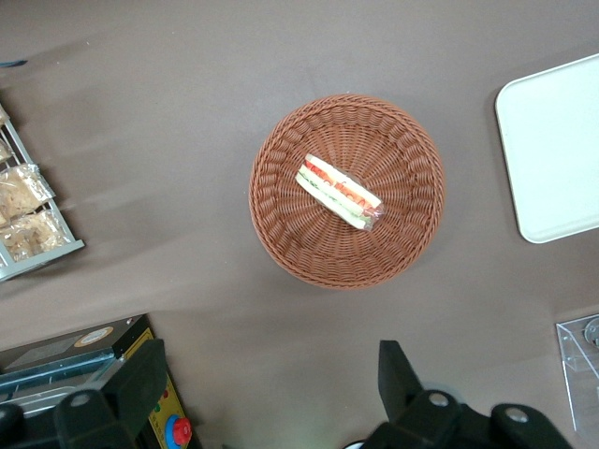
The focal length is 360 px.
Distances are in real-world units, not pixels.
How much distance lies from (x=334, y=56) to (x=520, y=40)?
0.281 metres

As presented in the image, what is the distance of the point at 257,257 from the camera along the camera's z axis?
2.050 ft

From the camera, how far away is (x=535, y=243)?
1.988 ft

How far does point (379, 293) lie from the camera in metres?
0.632

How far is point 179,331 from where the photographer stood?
658mm

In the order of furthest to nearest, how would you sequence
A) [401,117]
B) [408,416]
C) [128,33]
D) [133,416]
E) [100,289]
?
1. [100,289]
2. [128,33]
3. [401,117]
4. [133,416]
5. [408,416]

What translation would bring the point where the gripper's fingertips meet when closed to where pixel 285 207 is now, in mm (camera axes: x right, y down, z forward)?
(-14, -89, 429)

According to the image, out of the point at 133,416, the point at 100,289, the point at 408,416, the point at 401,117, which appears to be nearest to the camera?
the point at 408,416

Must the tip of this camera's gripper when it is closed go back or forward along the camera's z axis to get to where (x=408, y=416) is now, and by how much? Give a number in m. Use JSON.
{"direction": "back", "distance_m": 0.067}

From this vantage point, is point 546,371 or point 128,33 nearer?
point 128,33

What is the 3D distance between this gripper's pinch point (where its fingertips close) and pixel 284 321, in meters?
0.497

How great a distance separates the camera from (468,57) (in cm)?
55.0

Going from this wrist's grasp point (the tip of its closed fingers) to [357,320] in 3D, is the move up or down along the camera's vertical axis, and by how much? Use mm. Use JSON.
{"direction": "down", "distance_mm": 109}

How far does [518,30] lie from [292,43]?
339 millimetres

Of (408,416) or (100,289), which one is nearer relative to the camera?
(408,416)

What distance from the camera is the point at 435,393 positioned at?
0.105 meters

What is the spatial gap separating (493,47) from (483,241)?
304 mm

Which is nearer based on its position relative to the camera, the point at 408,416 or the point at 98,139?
the point at 408,416

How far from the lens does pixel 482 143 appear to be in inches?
22.66

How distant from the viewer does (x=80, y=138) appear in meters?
0.591

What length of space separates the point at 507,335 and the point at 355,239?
32.9cm

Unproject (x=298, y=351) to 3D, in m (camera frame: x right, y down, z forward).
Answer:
(-0.007, 0.222, 0.659)

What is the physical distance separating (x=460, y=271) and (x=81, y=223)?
0.656 m

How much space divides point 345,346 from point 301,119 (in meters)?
0.402

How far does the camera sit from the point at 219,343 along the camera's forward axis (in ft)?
2.167

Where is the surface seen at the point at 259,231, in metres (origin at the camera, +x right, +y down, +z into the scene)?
(-0.065, 0.003, 0.558)

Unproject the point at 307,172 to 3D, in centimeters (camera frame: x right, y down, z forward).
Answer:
(0.8, -8.5, 54.1)
